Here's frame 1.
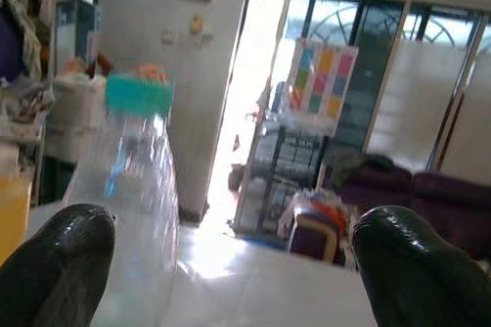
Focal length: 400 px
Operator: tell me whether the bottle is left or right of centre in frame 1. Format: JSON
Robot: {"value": "left"}
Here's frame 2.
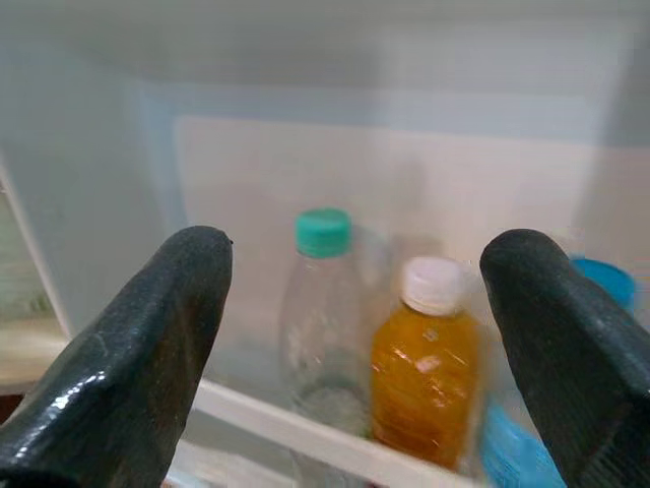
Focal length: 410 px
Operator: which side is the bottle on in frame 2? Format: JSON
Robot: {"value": "right"}
